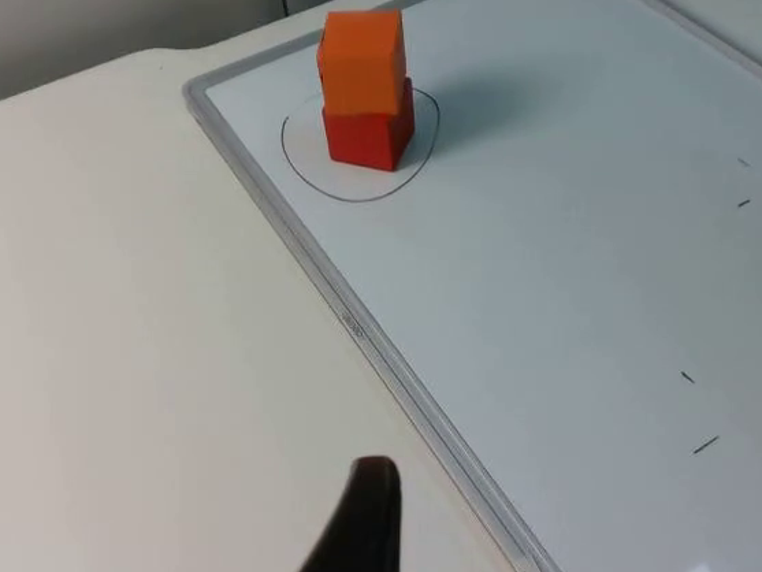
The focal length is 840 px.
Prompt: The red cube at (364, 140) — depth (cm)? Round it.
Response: 59

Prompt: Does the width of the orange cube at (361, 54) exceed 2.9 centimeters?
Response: yes

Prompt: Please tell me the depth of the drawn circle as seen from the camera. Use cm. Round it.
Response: 60

